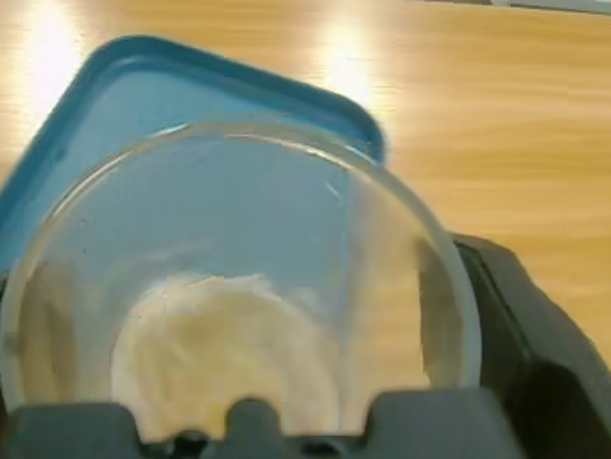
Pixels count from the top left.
- What distance is the tray located at x=172, y=97 from the camera at (centimeters)? Tell me briefly.
- Close to 30.2 cm.
- Please tell me the depth of the spot at x=461, y=162 as seen from the camera. I need it in centimeters. Tell me briefly.
- Roughly 32.6 cm from the viewpoint.
- Camera-wise, the spot at x=393, y=25 or the spot at x=149, y=49, which is closer? Tell me briefly.
- That would be the spot at x=149, y=49.
- What's the z-distance of the spot at x=396, y=27 from the camera (centimeters)? Tell me briefly.
- 38.1 cm or so.
- The spot at x=163, y=117 is how far from the camera (centimeters)? Tell me briefly.
- Estimated at 29.3 cm.
- Estimate the distance from the camera to the spot at x=601, y=314. I need it in centimeters. Tell me briefly.
- Maybe 28.7 cm.
- What is the distance between the camera and the spot at x=413, y=171 (centimeters)? Tell me briefly.
- It's roughly 31.4 cm from the lens.
